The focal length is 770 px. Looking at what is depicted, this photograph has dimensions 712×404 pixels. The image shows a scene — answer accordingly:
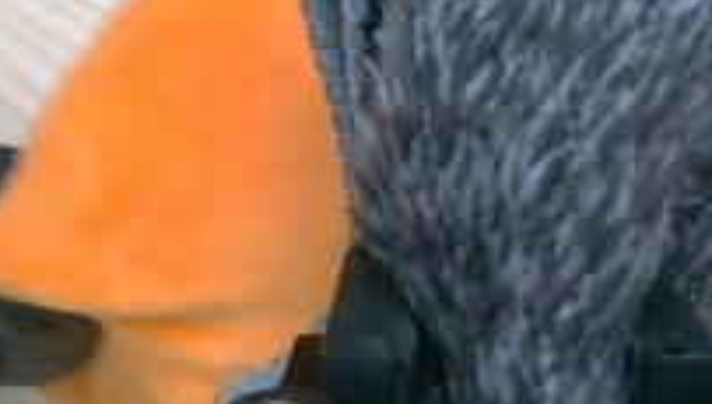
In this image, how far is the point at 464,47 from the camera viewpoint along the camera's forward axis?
7.5cm

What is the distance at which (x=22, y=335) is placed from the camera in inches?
6.04

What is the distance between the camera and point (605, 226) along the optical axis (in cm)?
7.2

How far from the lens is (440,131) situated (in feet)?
0.25

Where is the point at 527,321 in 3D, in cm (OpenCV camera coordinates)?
(1.7, 1.2, 7.3)

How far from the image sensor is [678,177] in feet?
0.24

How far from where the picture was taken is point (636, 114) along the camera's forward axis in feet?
0.23

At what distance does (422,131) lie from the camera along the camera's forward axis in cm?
7.8

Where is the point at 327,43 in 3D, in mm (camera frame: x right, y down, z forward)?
(-3, -18, 92)

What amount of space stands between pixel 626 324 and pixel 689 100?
0.02 m

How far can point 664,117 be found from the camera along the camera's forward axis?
0.07m

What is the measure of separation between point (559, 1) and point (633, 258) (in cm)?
2.6

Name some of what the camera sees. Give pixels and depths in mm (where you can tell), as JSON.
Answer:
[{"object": "grey cloth", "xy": [559, 89], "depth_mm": 72}, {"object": "orange plush", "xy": [191, 177]}]
